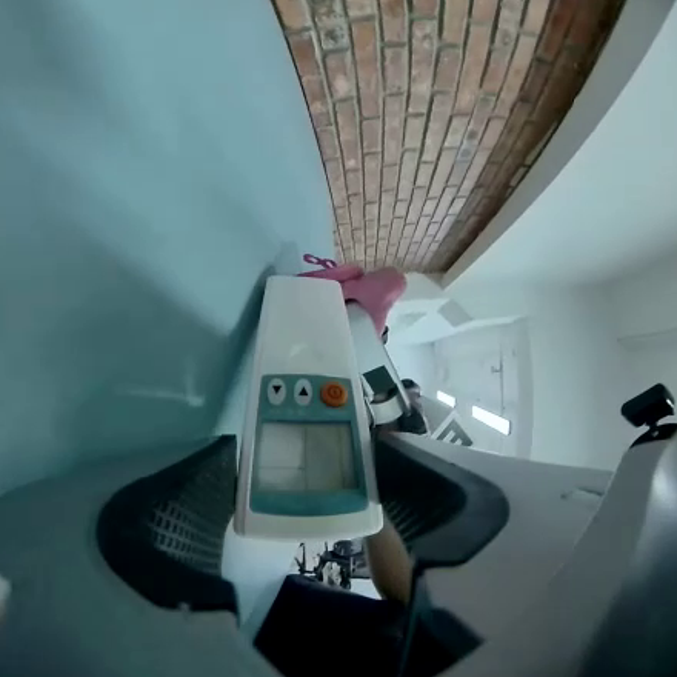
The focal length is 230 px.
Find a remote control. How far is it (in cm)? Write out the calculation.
Location: (305, 414)
Edge pixels: (246, 408), (365, 408)
Span in the image = 365 − 246 = 119 px
True span ≈ 5.0 cm
Depth = focal length × true span / span in the image = 230 × 5.0 / 119 = 9.7 cm
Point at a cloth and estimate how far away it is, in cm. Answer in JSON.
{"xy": [356, 282], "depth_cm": 19.5}
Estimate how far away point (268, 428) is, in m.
0.088
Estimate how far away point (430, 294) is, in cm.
147.0
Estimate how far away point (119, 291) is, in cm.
6.3
